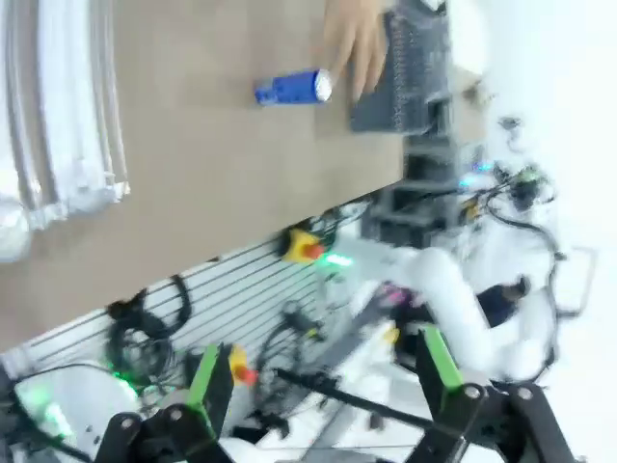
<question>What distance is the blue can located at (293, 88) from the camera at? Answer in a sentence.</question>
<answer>Seen from the camera, the blue can located at (293, 88) lies at a depth of 51.7 cm.</answer>
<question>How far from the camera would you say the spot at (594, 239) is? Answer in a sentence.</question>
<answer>Seen from the camera, the spot at (594, 239) lies at a depth of 302.3 cm.</answer>
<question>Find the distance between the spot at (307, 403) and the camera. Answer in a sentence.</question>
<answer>The z-distance from the camera to the spot at (307, 403) is 98.2 cm.</answer>
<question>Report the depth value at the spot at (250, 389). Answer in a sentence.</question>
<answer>The estimated depth of the spot at (250, 389) from the camera is 88.2 cm.</answer>
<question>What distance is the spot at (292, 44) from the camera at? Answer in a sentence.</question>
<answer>The spot at (292, 44) has a depth from the camera of 61.1 cm.</answer>
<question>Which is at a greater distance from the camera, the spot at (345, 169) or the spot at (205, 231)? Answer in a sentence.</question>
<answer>Of the pair the spot at (345, 169) and the spot at (205, 231), the one farther out is the spot at (345, 169).</answer>
